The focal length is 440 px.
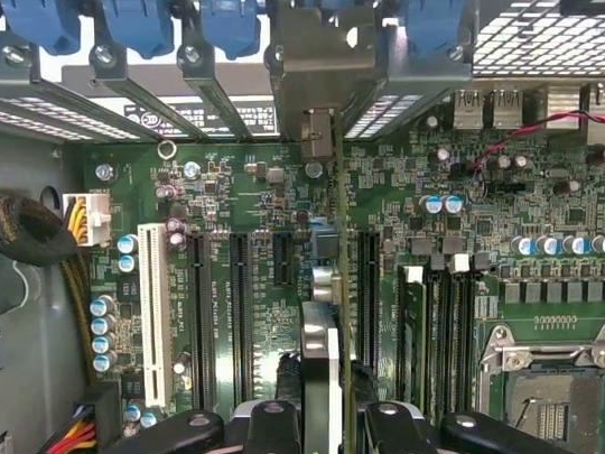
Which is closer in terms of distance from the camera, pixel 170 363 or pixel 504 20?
pixel 504 20

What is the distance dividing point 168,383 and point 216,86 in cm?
15.4

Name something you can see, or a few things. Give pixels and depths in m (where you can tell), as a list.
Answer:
- motherboard (224, 187): 0.213 m
- CPU socket (552, 386): 0.220 m
- gpu (323, 344)

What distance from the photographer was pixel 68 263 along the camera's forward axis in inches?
7.99

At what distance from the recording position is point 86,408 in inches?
7.67

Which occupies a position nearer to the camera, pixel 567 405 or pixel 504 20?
pixel 504 20

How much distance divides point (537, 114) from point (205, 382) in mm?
198

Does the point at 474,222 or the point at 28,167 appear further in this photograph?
the point at 474,222

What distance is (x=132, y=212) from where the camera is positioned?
21.2 centimetres

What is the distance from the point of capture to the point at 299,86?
11.2cm

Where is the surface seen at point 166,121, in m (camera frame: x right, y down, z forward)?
(-0.050, -0.039, 0.164)

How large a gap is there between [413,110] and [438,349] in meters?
0.130

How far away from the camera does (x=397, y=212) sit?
0.215 meters

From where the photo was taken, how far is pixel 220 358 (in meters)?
0.216

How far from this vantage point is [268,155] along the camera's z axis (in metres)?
0.212

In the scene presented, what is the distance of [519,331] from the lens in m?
0.219

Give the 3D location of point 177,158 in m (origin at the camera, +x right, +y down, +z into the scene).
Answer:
(-0.060, -0.033, 0.211)

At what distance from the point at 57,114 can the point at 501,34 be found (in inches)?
5.50
